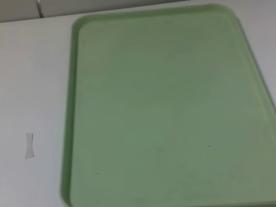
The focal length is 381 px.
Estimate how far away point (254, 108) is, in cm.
51.7
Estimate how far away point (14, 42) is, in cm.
62.4
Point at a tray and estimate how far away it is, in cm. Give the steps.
Pixel: (175, 106)
Edge pixels: (66, 119), (272, 103)
Span in pixels = √((272 - 66)² + (119 - 103)²) = 207 px
Physical span ≈ 27.5 cm
Distance = focal length · physical span / span in pixels = 381 · 27.5 / 207 = 50.6 cm
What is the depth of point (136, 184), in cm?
44.6
